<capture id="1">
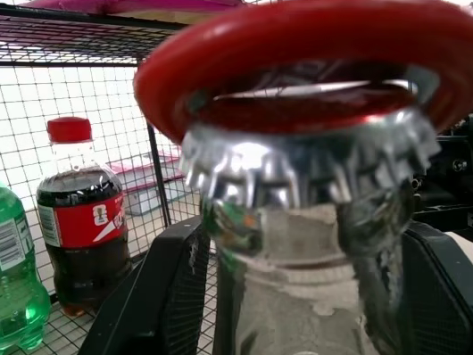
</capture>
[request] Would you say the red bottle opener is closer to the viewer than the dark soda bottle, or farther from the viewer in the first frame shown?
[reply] closer
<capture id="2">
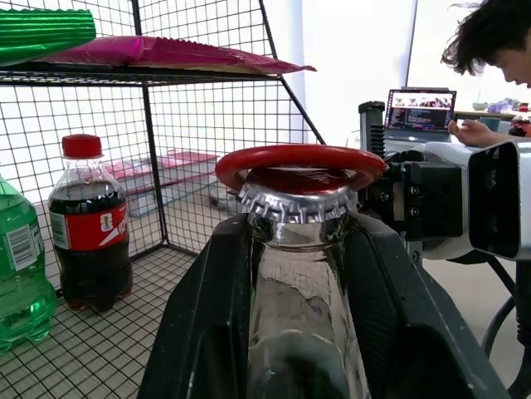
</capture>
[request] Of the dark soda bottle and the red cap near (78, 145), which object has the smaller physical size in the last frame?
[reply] the red cap
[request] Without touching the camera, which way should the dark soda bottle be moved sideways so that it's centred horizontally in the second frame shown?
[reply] right
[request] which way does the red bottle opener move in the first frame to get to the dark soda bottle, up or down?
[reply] down
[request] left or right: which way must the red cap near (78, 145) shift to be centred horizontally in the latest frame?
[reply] right
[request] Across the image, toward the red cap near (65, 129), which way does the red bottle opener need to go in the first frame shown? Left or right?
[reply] left
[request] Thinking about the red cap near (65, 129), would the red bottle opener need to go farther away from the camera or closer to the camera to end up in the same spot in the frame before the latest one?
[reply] farther
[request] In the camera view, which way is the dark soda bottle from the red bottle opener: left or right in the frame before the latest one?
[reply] left
